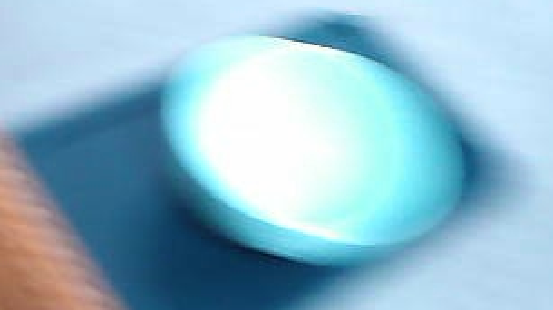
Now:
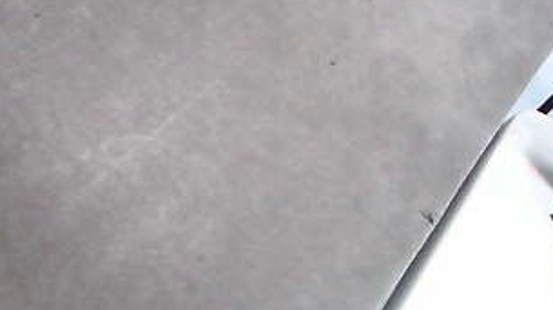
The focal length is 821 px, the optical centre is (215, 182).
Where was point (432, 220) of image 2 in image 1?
out of view
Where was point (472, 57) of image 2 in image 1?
out of view
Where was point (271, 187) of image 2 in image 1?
out of view
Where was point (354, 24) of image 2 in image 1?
out of view
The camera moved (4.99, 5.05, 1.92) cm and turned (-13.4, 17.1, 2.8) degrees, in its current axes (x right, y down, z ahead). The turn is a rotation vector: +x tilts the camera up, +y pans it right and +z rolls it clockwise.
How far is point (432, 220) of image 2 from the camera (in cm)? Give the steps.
Same point in image 1: out of view, so can't triangulate
Depth ≈ 47.6 cm
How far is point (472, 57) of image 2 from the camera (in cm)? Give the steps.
Same point in image 1: out of view, so can't triangulate
Depth ≈ 56.5 cm
